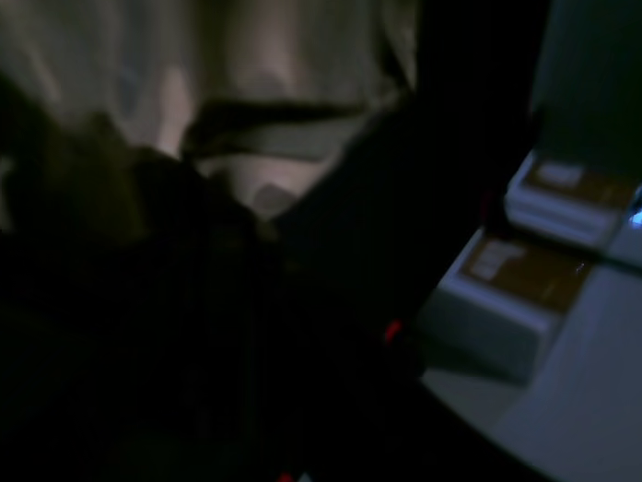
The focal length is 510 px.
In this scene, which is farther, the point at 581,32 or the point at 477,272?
the point at 477,272

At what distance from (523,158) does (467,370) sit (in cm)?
129.3

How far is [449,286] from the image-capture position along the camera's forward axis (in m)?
1.910

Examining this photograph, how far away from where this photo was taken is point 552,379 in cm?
186.4

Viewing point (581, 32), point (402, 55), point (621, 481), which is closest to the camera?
point (402, 55)

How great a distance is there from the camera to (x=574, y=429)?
173.1 cm

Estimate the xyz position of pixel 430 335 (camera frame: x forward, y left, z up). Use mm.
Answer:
(2135, -429, -389)

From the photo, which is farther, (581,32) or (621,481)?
(621,481)

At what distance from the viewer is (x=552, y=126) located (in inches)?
32.31

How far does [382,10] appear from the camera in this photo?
304 millimetres

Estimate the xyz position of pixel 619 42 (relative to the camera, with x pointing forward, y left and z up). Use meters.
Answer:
(0.693, -0.356, 0.240)

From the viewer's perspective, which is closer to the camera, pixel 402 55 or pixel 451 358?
pixel 402 55

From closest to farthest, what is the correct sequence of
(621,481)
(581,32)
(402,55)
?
(402,55) → (581,32) → (621,481)

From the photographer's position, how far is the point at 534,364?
71.41 inches

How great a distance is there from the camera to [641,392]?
175.2 centimetres

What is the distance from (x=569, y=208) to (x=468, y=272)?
0.395 meters

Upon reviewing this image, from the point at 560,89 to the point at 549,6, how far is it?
15.4cm

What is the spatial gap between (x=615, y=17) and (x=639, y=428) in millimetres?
1441

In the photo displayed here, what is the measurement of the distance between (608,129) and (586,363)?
133.1 cm

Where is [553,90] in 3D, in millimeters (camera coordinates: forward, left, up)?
(782, -317, 209)

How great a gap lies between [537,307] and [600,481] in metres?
0.534

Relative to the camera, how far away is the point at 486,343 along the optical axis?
1921mm

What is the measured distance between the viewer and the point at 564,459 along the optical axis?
1.677 meters
